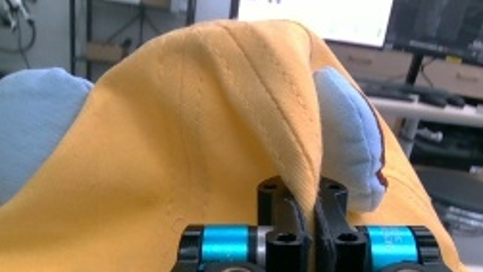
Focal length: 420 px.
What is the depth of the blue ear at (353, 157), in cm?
12.9
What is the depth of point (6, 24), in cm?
223.8
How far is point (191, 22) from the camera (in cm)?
264.1
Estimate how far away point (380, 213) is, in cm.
13.0
